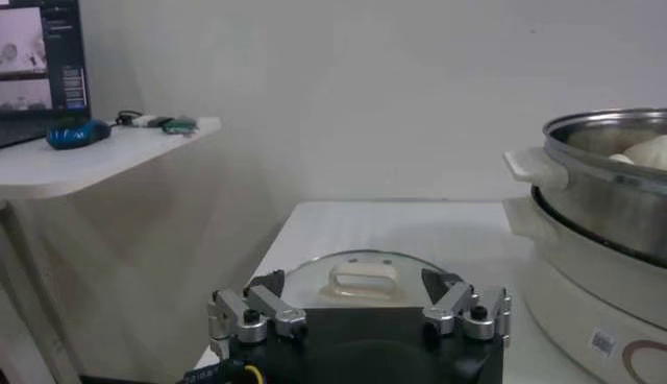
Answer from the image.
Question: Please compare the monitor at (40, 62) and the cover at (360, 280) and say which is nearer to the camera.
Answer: the cover

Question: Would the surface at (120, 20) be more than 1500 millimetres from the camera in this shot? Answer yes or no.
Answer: no

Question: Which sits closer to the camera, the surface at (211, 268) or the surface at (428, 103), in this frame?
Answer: the surface at (428, 103)

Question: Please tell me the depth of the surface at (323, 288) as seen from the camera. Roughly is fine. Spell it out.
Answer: four hundred forty-eight millimetres

